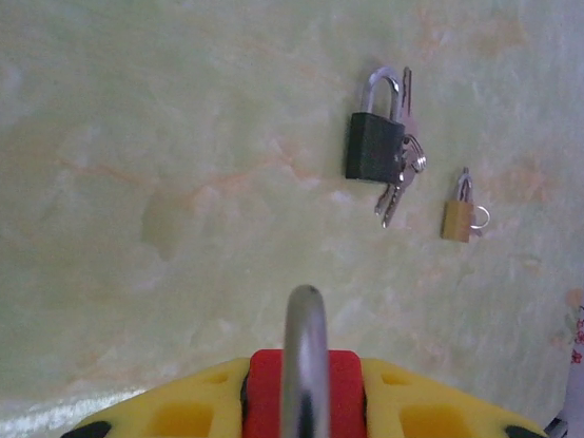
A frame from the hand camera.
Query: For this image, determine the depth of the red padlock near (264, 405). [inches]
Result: It's about 2.6 in away.
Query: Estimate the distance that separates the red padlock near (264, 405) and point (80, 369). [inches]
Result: Straight line: 2.8 in.
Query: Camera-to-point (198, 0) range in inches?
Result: Estimated at 4.9 in.
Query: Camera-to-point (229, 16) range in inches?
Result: 5.2 in from the camera.
